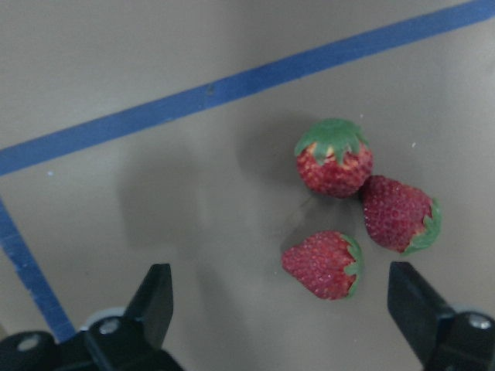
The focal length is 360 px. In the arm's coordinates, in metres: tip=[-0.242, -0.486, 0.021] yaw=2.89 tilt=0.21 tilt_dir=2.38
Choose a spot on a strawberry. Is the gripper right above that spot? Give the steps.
Strawberry: at (326, 263)
Going straight down, the gripper lands at: (269, 249)
Gap right in the picture ≈ 0.020 m
Gap up in the picture ≈ 0.003 m
Picture right, in the arm's axes = (cos(yaw), sin(yaw)) = (cos(2.89), sin(2.89)) = (-0.969, 0.249)
Picture up, in the arm's axes = (-sin(yaw), cos(yaw)) = (-0.249, -0.969)
Move = gap right × picture right + gap up × picture up = 0.020 × (-0.969, 0.249) + 0.003 × (-0.249, -0.969) = (-0.020, 0.002) m
Target = tip + move = (-0.242, -0.486) + (-0.020, 0.002) = (-0.262, -0.484) m
Length of the move = √((-0.020)² + 0.002²) = 0.02010 m
Lined up (within 0.02 m)? 0.02010 ≥ 0.02, so no
